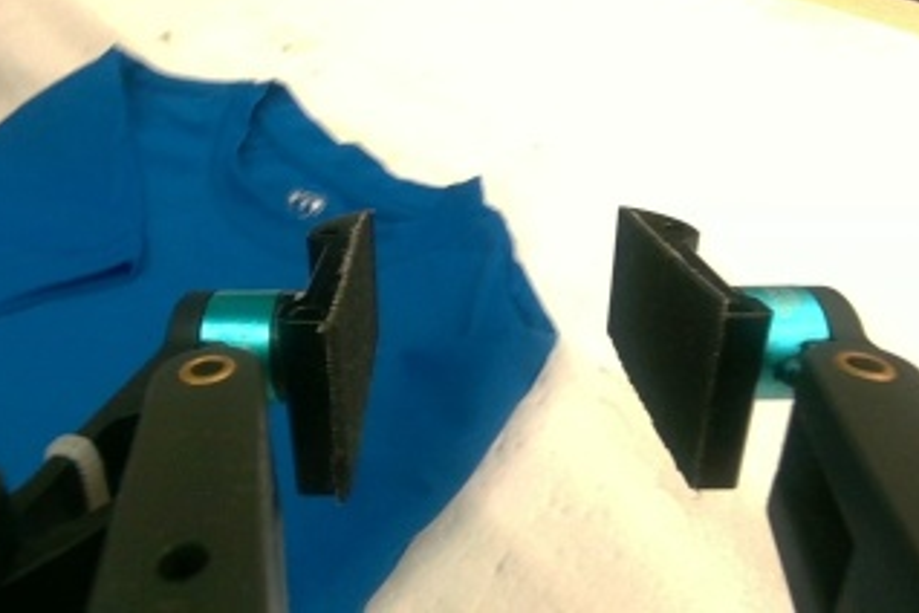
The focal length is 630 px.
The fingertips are 0.088 m off the tabletop.
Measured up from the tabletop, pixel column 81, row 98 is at 0.017 m.
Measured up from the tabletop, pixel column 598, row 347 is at 0.000 m.
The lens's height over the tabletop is 0.178 m.
